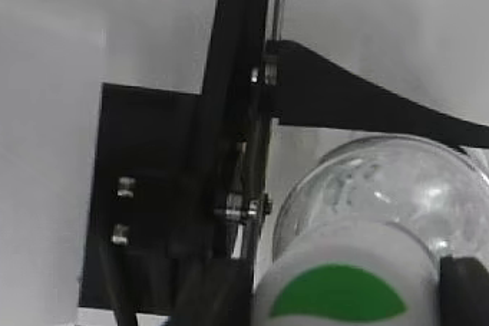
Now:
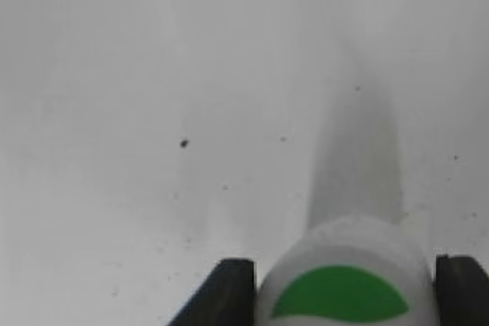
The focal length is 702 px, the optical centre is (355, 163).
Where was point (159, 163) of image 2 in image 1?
out of view
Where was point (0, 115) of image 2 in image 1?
out of view
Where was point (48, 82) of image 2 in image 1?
out of view
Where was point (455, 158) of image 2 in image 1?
out of view
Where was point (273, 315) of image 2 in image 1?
moved
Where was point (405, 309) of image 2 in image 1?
moved
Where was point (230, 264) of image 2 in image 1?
on the gripper
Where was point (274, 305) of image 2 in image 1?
moved
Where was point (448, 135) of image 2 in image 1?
out of view
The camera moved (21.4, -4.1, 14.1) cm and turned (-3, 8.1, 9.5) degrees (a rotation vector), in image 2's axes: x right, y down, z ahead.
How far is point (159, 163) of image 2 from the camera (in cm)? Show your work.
Same point in image 1: out of view, so can't triangulate
Depth by eye: about 14.0 cm
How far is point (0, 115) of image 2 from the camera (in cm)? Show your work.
Same point in image 1: out of view, so can't triangulate
Depth by eye: about 13.7 cm
